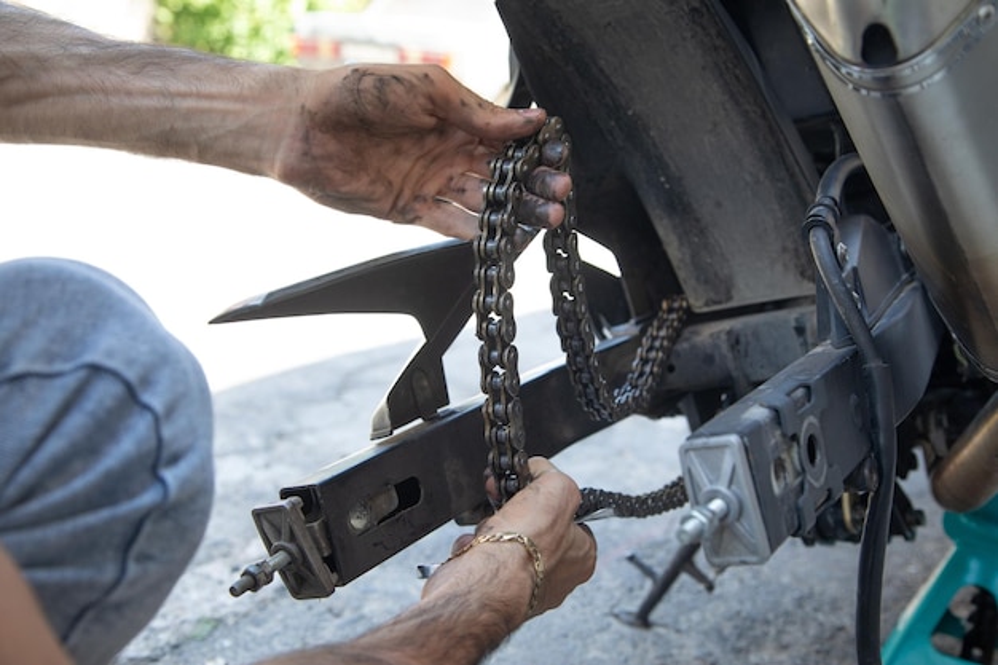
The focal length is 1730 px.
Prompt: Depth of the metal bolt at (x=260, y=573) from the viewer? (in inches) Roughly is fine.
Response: 39

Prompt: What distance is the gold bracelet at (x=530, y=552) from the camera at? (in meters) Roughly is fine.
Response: 0.98

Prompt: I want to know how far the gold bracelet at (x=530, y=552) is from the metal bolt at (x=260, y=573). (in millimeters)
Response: 156

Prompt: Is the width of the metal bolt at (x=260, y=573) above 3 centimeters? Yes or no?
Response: No

